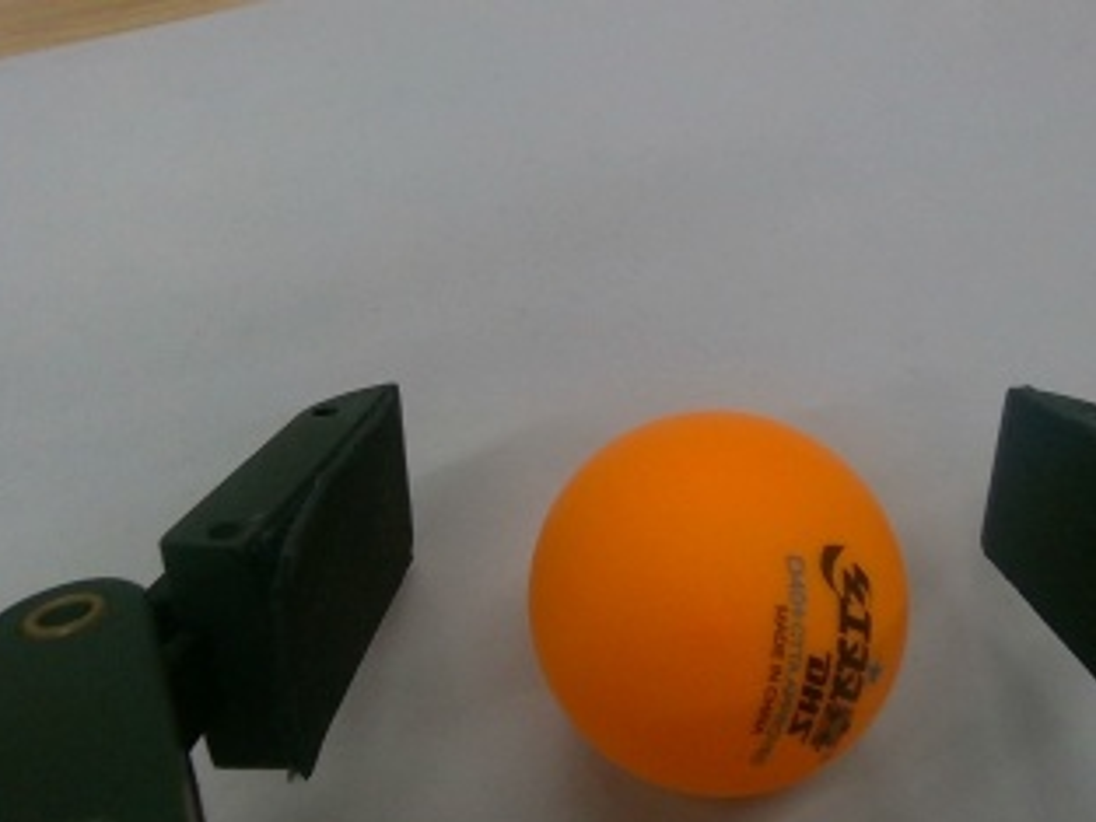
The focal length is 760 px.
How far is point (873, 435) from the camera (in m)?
0.12
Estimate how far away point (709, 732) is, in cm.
6.7
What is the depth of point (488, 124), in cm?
14.8
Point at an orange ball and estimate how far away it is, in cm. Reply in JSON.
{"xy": [719, 589], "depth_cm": 6.6}
